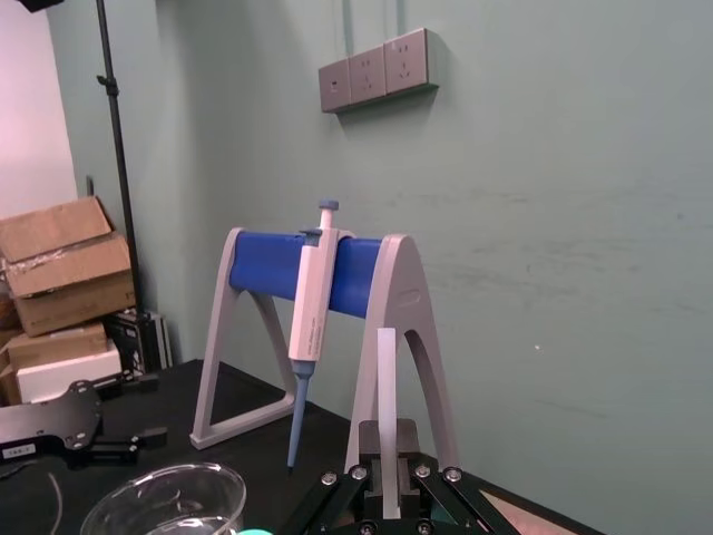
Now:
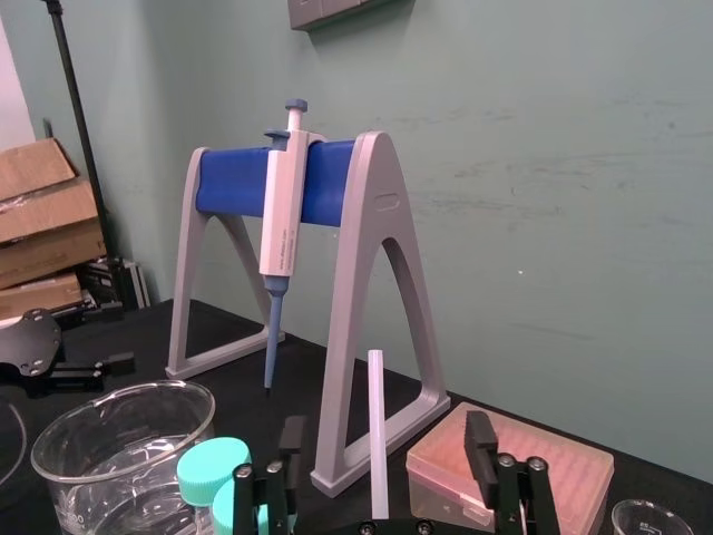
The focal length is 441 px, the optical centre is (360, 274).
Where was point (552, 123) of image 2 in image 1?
[565, 208]
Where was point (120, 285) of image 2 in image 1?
[146, 339]
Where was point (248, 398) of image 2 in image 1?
[269, 470]
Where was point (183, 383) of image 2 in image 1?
[218, 467]
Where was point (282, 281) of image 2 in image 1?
[309, 365]
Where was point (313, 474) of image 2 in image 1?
out of view
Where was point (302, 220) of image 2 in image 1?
[330, 308]
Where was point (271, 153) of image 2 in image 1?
[304, 248]
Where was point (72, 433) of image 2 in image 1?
[114, 509]
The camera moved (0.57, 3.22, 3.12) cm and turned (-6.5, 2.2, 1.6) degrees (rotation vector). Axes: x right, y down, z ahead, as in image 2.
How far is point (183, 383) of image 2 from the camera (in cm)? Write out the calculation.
Match in image 1: (218, 467)
Lens distortion: small
Corrected for the turn = (218, 467) rotated by (6.5, -2.2, -1.6) degrees = (210, 416)
Shift in y = 416 − 383 = 33 px
Pixels from centre = 416 − 274 = 142 px
Depth = (focal length × move down − pixels from centre × move ahead) ÷ shift = (441 × 3.22 − 142 × 3.12) ÷ 33 = (1420.02 − 443.04) ÷ 33 = 976.98 ÷ 33 = 29.6 cm
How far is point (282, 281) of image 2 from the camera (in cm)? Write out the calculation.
Match in image 1: (309, 365)
Lens distortion: small
Corrected for the turn = (309, 365) rotated by (6.5, -2.2, -1.6) degrees = (295, 316)
Shift in y = 316 − 281 = 35 px
Pixels from centre = 316 − 274 = 42 px
Depth = (focal length × move down − pixels from centre × move ahead) ÷ shift = (441 × 3.22 − 42 × 3.12) ÷ 35 = (1420.02 − 131.04) ÷ 35 = 1288.98 ÷ 35 = 36.8 cm
